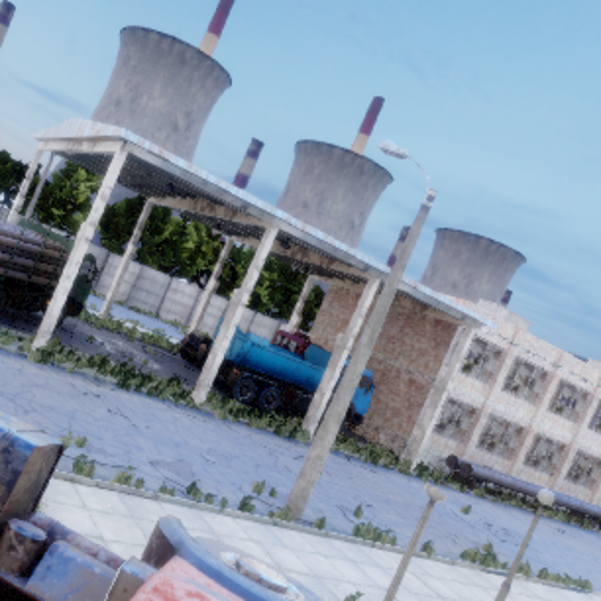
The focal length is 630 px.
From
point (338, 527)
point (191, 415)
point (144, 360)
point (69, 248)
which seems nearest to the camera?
point (338, 527)

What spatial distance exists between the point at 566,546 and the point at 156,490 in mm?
24178

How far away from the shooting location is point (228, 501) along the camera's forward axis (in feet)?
50.0

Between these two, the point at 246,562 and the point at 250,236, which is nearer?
the point at 246,562

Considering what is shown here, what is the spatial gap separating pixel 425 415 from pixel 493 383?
578 cm

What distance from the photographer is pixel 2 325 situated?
22.6 metres

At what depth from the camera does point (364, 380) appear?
3810 centimetres

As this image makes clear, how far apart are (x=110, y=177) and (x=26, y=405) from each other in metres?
9.12

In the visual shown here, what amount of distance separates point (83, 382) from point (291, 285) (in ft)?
143

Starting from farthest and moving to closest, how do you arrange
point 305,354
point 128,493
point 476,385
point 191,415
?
point 476,385
point 305,354
point 191,415
point 128,493

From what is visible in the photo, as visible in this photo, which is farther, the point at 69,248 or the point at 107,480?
the point at 69,248

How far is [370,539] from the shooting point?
1775 cm

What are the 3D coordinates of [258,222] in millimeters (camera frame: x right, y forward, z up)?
(-1880, 26031, 3207)

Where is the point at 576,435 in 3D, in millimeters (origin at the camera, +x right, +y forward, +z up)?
(16237, 42727, -8163)

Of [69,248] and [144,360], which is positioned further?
[144,360]

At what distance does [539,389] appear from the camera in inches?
1587

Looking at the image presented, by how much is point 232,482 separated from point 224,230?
74.6 ft

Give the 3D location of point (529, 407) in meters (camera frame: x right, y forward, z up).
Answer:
(12.64, 39.68, -6.12)

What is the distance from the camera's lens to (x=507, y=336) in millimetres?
37154

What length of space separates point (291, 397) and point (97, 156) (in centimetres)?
1491

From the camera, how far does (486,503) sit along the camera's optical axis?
33.3 metres

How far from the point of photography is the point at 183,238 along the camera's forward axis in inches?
2152

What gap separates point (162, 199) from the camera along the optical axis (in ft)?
112
